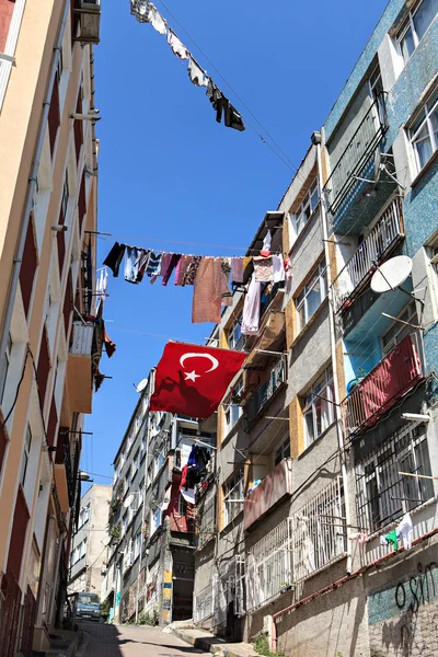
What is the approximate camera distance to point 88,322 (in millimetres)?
18344

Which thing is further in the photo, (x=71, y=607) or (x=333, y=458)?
(x=71, y=607)

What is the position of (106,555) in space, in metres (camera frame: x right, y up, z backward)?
(-9.95, -20.13, -61.62)

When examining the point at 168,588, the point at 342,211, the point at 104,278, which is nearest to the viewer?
the point at 342,211

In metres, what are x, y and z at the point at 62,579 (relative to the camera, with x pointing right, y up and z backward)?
(-5.63, -9.06, -25.08)

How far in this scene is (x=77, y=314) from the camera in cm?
1850

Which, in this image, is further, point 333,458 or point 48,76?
point 333,458

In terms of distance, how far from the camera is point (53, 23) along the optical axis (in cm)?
1148

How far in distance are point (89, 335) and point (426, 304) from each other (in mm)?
8974

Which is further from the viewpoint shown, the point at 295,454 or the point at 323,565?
the point at 295,454

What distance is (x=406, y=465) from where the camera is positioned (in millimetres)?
12273

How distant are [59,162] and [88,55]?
4716 mm

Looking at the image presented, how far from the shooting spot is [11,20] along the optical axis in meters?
11.1

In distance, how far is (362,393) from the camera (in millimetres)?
14141

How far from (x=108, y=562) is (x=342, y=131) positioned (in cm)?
4612

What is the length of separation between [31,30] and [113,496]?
170 ft

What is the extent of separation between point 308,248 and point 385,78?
515 cm

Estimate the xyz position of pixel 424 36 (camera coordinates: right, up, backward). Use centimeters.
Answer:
(427, 606, -1445)

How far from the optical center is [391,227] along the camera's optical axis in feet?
48.2

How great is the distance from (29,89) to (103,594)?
2122 inches

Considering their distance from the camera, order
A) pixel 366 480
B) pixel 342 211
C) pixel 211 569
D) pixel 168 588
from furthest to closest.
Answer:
pixel 168 588 > pixel 211 569 > pixel 342 211 > pixel 366 480

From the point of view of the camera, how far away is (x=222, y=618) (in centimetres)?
2142

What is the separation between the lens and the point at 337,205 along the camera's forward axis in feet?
57.4
